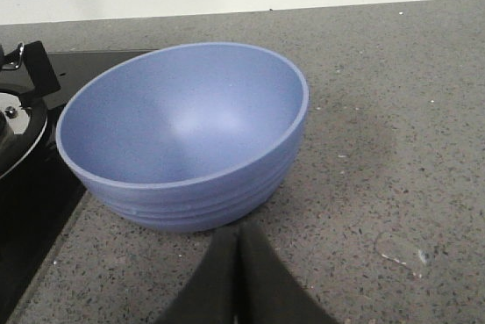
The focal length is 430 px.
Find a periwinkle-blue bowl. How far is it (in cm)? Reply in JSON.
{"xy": [181, 136], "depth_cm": 32.7}
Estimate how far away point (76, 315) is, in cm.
23.6
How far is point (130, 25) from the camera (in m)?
0.545
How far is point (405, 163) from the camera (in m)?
0.295
